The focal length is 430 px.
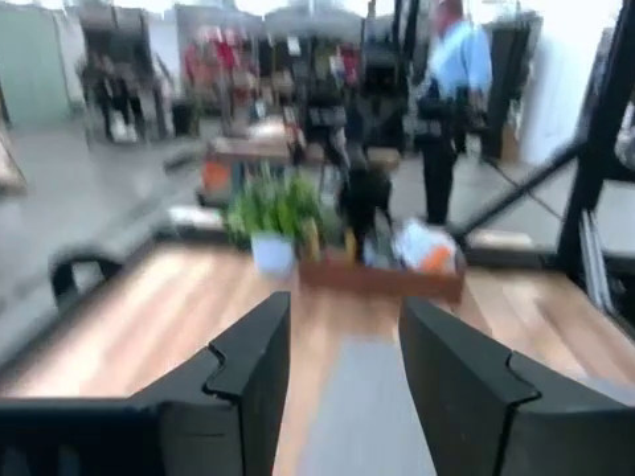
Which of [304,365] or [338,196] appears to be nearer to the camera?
[304,365]

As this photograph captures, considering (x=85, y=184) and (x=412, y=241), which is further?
(x=85, y=184)

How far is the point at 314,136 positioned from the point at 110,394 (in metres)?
0.395

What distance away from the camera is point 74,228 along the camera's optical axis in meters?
3.168

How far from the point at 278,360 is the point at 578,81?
443.5 centimetres

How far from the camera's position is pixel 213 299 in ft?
2.022

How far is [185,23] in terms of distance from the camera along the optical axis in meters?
4.733

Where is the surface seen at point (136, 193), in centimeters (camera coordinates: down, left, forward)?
(-41.0, 167.4, 395.5)

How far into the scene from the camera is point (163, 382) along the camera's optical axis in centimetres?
6.2

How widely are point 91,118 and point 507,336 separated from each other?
572.9 cm

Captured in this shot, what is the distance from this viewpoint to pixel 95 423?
1.31 inches

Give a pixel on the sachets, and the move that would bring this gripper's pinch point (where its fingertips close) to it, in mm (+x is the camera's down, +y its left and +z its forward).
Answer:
(426, 249), offset (-3, -154, 536)

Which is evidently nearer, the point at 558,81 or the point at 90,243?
the point at 90,243

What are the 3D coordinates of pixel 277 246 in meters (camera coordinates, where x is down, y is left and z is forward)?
(0.013, 0.062, 0.663)

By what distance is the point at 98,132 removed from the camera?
5.327 metres

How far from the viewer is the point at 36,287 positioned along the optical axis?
2.355 metres

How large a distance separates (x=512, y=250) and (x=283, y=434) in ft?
1.875

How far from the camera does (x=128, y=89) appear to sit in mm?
4975

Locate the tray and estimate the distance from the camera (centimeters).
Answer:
(381,277), 63.1 centimeters
